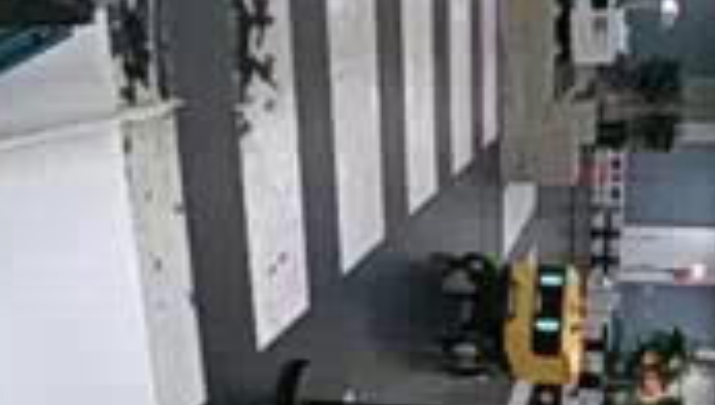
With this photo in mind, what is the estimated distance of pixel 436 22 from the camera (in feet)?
14.82

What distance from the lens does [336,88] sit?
3156mm

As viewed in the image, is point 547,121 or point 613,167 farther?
point 613,167

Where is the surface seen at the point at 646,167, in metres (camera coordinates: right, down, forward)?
(4.652, -0.559, 14.170)

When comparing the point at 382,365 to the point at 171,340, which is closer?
the point at 171,340

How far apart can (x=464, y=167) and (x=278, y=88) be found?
9.046ft

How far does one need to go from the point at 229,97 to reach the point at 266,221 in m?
0.41

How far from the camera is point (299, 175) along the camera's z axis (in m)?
2.85

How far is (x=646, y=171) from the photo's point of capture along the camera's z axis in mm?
14191

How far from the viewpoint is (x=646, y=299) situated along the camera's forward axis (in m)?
14.42

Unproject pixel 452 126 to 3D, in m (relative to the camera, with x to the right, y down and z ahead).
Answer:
(0.529, -0.411, 4.935)

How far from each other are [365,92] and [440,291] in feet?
5.46

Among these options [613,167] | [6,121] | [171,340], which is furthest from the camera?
[613,167]

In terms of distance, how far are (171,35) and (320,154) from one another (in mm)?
993

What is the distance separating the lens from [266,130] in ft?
8.59

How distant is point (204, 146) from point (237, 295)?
0.44m

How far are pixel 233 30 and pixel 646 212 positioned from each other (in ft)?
42.38

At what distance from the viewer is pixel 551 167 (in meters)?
6.55

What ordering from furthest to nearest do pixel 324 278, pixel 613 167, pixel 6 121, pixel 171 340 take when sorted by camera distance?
pixel 613 167, pixel 324 278, pixel 171 340, pixel 6 121

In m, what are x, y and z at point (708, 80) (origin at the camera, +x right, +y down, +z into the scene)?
(5.401, -1.869, 13.573)

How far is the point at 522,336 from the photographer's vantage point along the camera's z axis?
485.8 centimetres

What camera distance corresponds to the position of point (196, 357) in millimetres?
2244

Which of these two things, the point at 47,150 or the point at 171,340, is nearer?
the point at 47,150
